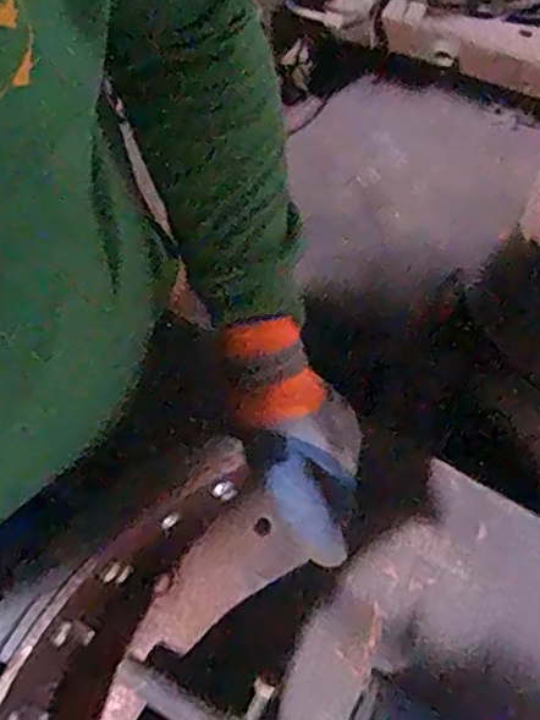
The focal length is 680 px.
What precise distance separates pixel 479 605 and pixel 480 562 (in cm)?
3.1

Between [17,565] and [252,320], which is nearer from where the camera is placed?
[17,565]

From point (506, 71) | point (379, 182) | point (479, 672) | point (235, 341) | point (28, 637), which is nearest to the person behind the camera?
point (28, 637)

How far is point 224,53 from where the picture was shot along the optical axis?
14.25 inches

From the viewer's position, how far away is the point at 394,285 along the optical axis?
1.420 m

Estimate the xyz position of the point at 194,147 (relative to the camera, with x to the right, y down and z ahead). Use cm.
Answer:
(-4.2, -12.3, 38.7)

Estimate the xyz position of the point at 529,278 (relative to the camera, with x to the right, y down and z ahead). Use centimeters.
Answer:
(52.7, -16.7, 132.4)

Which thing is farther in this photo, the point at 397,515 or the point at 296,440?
the point at 397,515

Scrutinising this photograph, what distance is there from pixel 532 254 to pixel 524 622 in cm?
95.0

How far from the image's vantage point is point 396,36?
4.141ft

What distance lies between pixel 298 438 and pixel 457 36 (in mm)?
1094

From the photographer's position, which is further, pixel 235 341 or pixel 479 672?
pixel 479 672

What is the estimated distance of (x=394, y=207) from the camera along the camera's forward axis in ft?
4.780

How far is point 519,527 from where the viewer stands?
0.557 meters

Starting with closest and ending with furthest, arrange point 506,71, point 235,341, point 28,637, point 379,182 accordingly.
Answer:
point 28,637 < point 235,341 < point 506,71 < point 379,182

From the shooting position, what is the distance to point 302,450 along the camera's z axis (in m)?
0.440

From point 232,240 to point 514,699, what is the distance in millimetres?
392

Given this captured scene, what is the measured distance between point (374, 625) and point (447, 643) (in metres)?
0.057

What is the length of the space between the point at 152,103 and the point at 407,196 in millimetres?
1160

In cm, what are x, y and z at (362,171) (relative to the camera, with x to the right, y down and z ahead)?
(20.3, -41.5, 144.4)

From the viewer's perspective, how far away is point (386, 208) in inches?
57.31

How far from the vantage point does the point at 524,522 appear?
558mm

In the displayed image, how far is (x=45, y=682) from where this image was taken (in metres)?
0.396
